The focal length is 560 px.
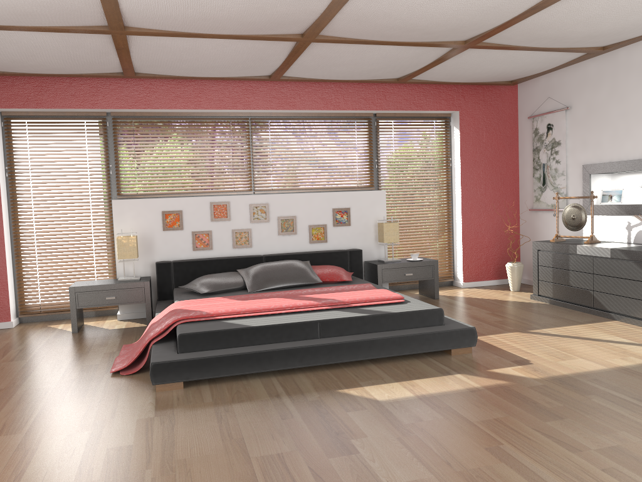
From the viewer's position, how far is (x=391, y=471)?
2.26 m

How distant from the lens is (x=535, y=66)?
5443 millimetres

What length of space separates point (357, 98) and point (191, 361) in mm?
3859

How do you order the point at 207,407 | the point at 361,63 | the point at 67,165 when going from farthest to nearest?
the point at 67,165, the point at 361,63, the point at 207,407

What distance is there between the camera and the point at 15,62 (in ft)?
14.8

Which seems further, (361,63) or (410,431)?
(361,63)

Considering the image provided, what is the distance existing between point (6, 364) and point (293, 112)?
3722 millimetres

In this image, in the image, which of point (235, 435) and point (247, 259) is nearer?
point (235, 435)

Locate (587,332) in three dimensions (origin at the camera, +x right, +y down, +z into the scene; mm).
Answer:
(2082, 714, 4350)

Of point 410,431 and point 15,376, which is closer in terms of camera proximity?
point 410,431

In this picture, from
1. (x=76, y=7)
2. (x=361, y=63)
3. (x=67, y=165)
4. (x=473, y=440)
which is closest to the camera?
(x=473, y=440)

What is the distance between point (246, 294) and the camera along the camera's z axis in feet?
16.2

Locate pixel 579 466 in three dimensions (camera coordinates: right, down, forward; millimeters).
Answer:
(1038, 904, 2231)

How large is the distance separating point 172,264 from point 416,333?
2795 millimetres

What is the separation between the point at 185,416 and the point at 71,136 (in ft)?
12.4

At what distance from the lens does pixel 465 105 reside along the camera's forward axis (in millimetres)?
6568

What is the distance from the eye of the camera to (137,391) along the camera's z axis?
336 centimetres

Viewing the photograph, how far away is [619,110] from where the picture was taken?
17.3 ft

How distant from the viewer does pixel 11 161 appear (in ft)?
18.0

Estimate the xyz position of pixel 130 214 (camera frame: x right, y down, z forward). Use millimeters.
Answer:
(-1897, -259, 5542)

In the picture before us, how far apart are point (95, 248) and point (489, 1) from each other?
171 inches

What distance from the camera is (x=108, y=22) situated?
3758 millimetres

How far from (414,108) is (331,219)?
1.63m
